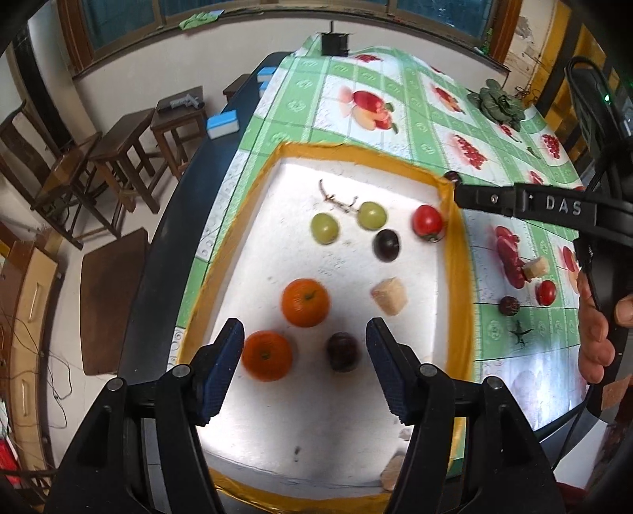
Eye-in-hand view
Prompt: What's the range from the camera to the point at (x=352, y=106)?
[A] 0.181 m [B] 0.292 m
Response: [B] 0.292 m

Prompt: What distance separates the point at (x=192, y=434) from the camera?
[A] 0.070 m [B] 0.144 m [C] 0.049 m [D] 0.100 m
Response: [C] 0.049 m

Prompt: Taking the point at (x=367, y=419) as the reference, how far behind it is the point at (x=118, y=195) in depth?
[A] 1.594 m [B] 2.881 m [C] 0.882 m [D] 0.488 m
Response: [C] 0.882 m

Prompt: Based on this photo, what's the distance between the point at (x=192, y=434) and the point at (x=367, y=419)?
[A] 0.101 m [B] 0.150 m
Response: [B] 0.150 m

Prompt: Find the distance between the point at (x=159, y=192) and the camera.
[A] 3.048 m [B] 1.202 m [C] 1.914 m [D] 0.755 m
Response: [B] 1.202 m

Prompt: Based on this photo, what's the distance between the point at (x=118, y=195) and the point at (x=429, y=321)?
[A] 1.485 m [B] 0.364 m [C] 0.929 m [D] 0.581 m
Response: [A] 1.485 m

Prompt: Can you tell how far the point at (x=429, y=321) is from the camera?
[A] 1.045 m [B] 0.190 m [C] 0.335 m [D] 0.592 m
Response: [B] 0.190 m

Prompt: How far from the point at (x=314, y=337) is the point at (x=159, y=192)?
[A] 3.043 m [B] 0.299 m [C] 1.404 m [D] 0.648 m
Response: [C] 1.404 m

